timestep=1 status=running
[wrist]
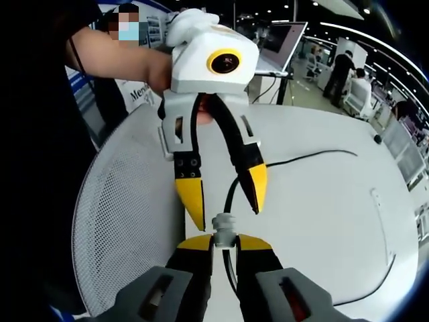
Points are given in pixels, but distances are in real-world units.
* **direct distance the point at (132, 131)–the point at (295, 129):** 18.5 in
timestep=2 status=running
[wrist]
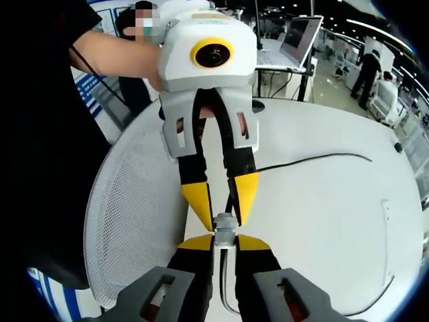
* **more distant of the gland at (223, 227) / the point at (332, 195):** the point at (332, 195)
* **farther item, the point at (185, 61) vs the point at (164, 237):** the point at (164, 237)
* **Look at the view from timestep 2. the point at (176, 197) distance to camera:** 12.0 in
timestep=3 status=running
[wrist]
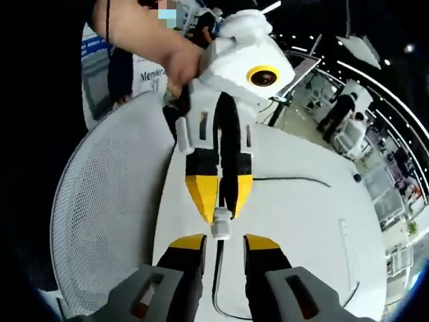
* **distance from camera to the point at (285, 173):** 16.7 in
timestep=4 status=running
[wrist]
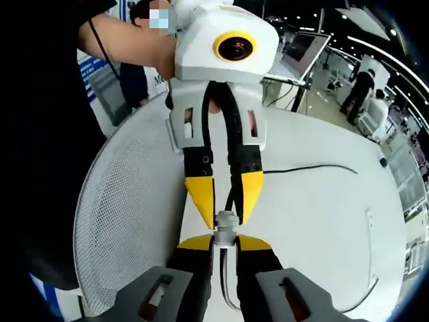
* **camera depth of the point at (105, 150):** 6.8 in
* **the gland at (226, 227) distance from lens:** 4.3 in
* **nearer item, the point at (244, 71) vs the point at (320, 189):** the point at (244, 71)
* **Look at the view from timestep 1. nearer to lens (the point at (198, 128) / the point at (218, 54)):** the point at (218, 54)
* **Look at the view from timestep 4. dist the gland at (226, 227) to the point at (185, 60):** 5.1 in
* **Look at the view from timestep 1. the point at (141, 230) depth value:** 7.8 in
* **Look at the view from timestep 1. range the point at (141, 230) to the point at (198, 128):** 12.6 in
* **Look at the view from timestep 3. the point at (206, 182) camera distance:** 4.6 in
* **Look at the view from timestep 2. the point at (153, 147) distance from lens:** 10.9 in
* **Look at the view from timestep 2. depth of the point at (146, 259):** 7.8 in
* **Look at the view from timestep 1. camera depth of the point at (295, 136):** 15.6 in
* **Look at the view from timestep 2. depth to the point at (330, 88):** 79.2 in
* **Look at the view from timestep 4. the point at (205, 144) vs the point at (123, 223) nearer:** the point at (205, 144)
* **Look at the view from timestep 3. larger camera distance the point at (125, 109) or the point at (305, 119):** the point at (305, 119)
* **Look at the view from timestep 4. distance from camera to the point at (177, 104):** 3.9 in
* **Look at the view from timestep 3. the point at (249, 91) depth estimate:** 4.6 in
